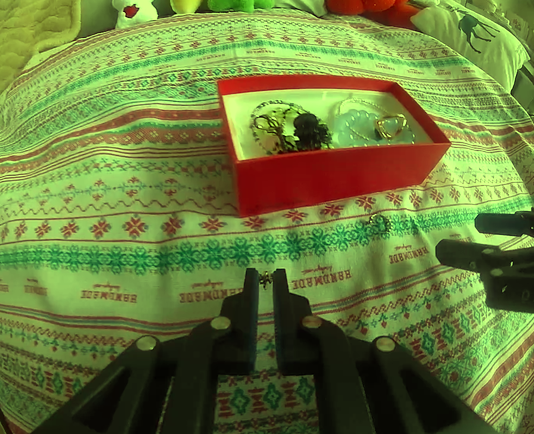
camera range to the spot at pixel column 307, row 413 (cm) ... 9.6
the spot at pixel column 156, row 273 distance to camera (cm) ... 13.9
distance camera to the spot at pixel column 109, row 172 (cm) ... 15.9
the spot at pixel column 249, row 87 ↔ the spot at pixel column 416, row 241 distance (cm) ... 18.2
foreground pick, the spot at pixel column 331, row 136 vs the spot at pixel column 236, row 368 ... spot at pixel column 236, row 368
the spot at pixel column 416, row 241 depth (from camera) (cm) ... 16.3
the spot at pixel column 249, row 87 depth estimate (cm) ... 17.3
